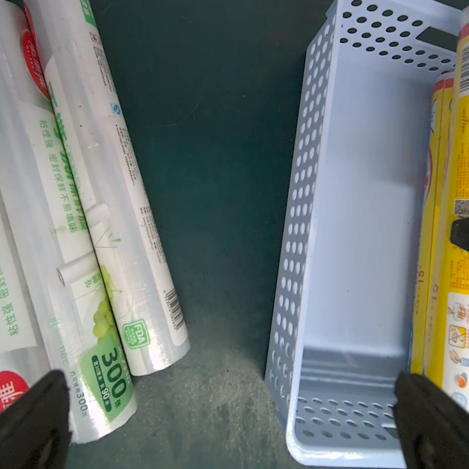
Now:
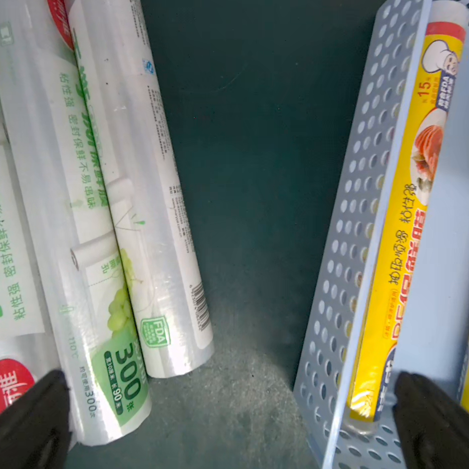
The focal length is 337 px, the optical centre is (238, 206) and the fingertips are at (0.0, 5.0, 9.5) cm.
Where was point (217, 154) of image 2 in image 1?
[180, 177]
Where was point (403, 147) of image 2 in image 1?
[329, 159]
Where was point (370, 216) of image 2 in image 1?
[308, 217]
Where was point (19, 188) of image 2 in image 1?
[8, 220]
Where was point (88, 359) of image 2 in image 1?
[78, 364]
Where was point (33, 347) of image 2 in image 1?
[27, 359]
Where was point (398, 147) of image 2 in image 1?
[324, 159]
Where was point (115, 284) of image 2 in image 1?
[98, 296]
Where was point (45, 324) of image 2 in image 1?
[37, 338]
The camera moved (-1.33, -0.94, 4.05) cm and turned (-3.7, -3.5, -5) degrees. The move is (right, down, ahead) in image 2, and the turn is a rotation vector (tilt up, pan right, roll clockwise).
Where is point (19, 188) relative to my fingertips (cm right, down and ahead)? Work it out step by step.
Same point in image 1: (8, 220)
Lens distortion: small
Corrected for the turn = (8, 220) rotated by (3.7, 3.5, 5) degrees = (37, 180)
Disparity in x = 37 - 19 = 18 px
Pixels from centre = 37 - 238 = -201 px
Depth = (focal length * move right - pixels from centre * move ahead) / disparity = (337 * (-1.33) - (-201) * 4.05) / 18 = (-448.21 - (-814.05)) / 18 = 365.84 / 18 = 20.3 cm
Right of the camera = (x - centre x) * depth / focal length = (19 - 238) * 20.3 / 337 = -13.2 cm
Down from the camera = (y - centre y) * depth / focal length = (188 - 206) * 20.3 / 337 = -1.1 cm
Offset = (right, down, depth) - fingertips = (-13.2, -1.1, 20.3) - (0.0, 5.0, 9.5) = (-13.2, -6.1, 10.8) cm
Between the fingers? no
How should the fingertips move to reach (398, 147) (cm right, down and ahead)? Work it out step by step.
Same point in image 1: (324, 159)
Lens distortion: small
Corrected for the turn = (324, 159) rotated by (3.7, 3.5, 5) degrees = (352, 144)
Disparity in x = 352 - 398 = -46 px
Pixels from centre = 352 - 238 = 114 px
Depth = (focal length * move right - pixels from centre * move ahead) / disparity = (337 * (-1.33) - 114 * 4.05) / (-46) = (-448.21 - 461.7) / (-46) = -909.91 / (-46) = 19.8 cm
Right of the camera ~ 9.4 cm
Down from the camera ~ -3.2 cm
Offset = (right, down, depth) - fingertips = (9.4, -3.2, 19.8) - (0.0, 5.0, 9.5) = (9.4, -8.2, 10.3) cm
Between the fingers? no
